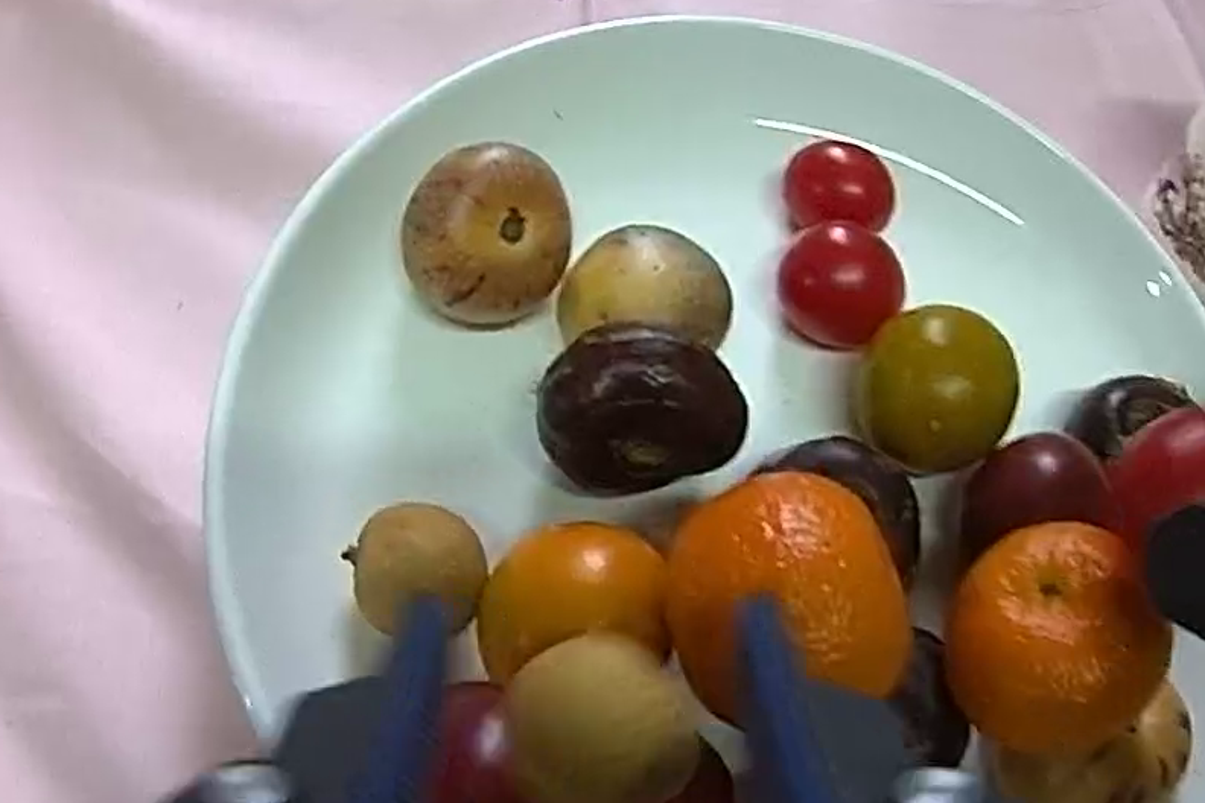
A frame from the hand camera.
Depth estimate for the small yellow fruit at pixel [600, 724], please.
approx. 0.120 meters
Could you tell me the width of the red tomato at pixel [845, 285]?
approx. 0.032 meters
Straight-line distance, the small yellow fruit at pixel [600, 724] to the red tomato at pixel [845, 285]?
approx. 0.134 meters
